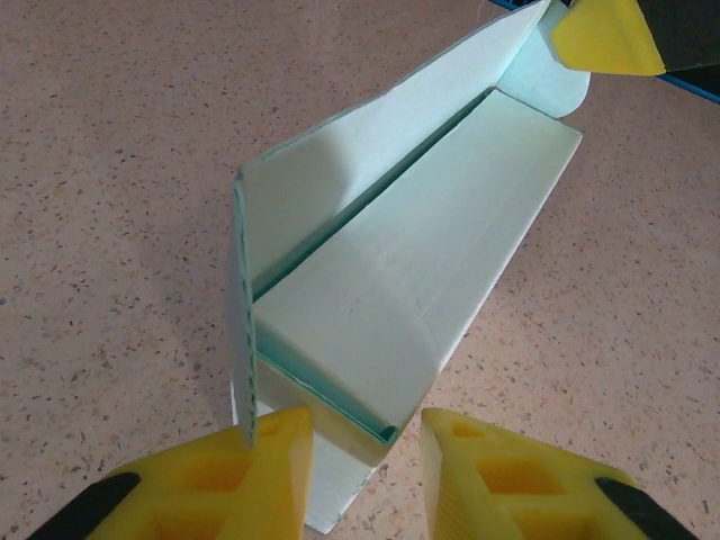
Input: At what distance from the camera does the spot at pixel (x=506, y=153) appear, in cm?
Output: 14.6 centimetres
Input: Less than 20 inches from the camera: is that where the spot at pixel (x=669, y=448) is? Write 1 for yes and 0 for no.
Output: 1
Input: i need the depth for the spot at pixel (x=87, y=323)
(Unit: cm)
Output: 19.0 centimetres
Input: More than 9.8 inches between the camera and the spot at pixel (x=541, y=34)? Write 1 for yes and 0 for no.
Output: 0
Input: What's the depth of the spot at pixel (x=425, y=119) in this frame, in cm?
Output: 12.3 centimetres
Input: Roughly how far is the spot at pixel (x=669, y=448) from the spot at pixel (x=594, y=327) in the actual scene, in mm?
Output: 67 millimetres
